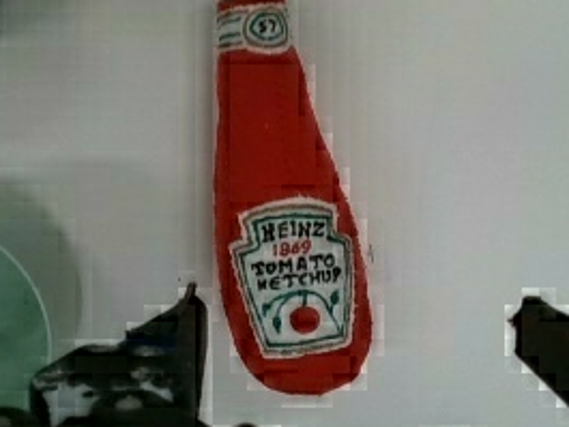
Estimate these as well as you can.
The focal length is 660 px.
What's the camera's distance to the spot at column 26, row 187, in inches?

about 13.5 inches

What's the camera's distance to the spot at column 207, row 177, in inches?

about 14.2 inches

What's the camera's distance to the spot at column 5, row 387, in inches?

about 13.2 inches

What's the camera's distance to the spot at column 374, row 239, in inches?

about 14.1 inches

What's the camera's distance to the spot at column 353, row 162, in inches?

about 14.2 inches

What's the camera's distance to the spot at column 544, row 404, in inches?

about 14.2 inches

